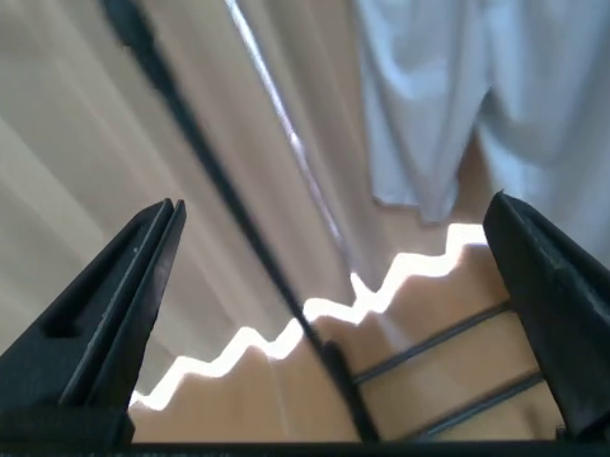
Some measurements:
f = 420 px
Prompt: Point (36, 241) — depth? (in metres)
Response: ~0.646 metres

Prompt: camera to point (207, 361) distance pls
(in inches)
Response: ~37.3 inches

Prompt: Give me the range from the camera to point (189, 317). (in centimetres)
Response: ~84.4 centimetres

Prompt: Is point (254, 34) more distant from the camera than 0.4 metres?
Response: yes

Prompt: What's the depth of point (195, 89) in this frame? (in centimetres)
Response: ~60.2 centimetres

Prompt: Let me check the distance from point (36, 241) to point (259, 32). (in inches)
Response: ~18.5 inches

